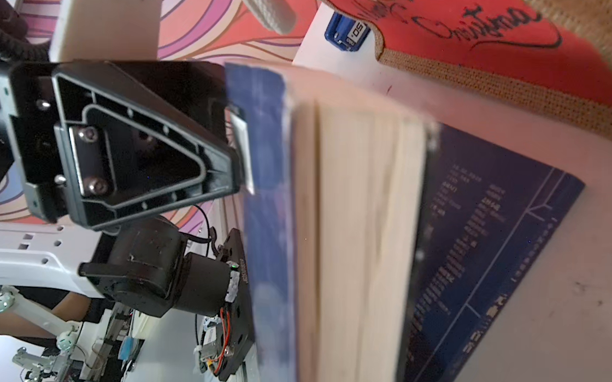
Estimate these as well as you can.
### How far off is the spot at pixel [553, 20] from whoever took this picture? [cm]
10.2 centimetres.

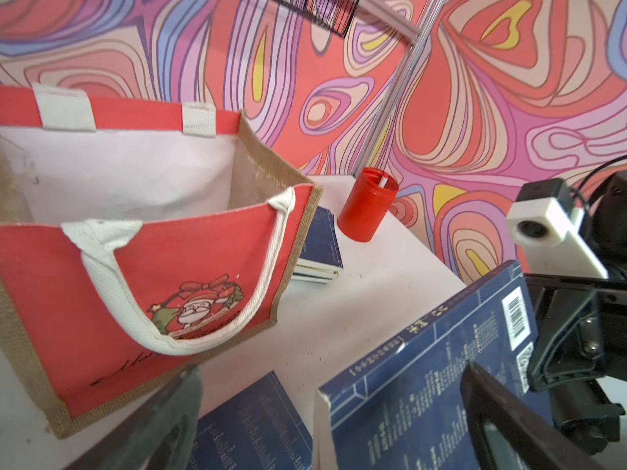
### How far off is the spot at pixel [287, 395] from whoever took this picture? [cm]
36.1 centimetres.

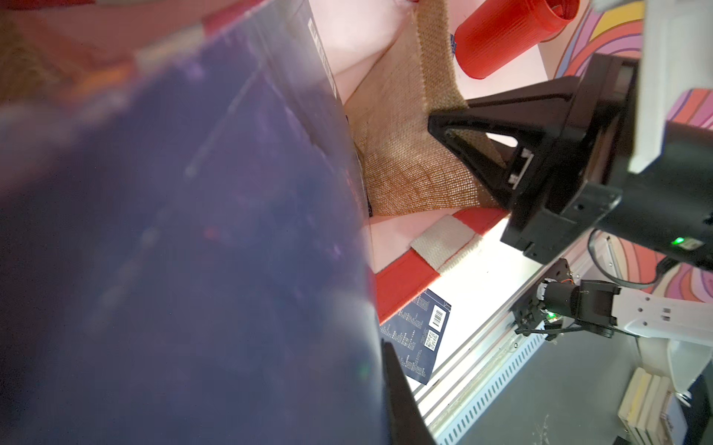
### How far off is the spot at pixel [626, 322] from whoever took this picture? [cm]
38.9 centimetres.

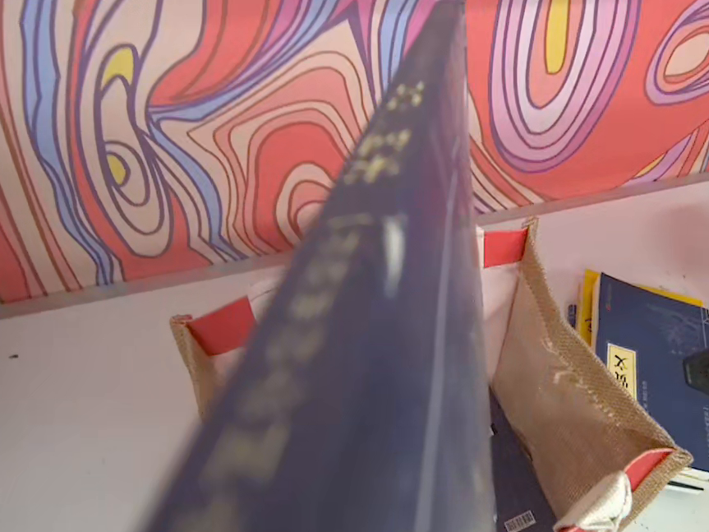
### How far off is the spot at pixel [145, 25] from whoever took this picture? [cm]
52.2 centimetres.

